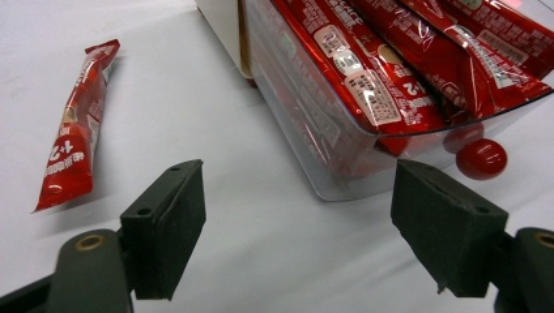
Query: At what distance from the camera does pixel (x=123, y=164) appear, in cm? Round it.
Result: Roughly 15 cm from the viewpoint.
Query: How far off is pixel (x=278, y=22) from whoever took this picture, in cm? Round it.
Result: Looks like 12 cm.
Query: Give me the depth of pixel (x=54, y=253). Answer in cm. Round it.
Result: Depth: 12 cm.
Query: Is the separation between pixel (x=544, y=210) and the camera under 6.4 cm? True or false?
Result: false
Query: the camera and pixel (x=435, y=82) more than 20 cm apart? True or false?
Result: false
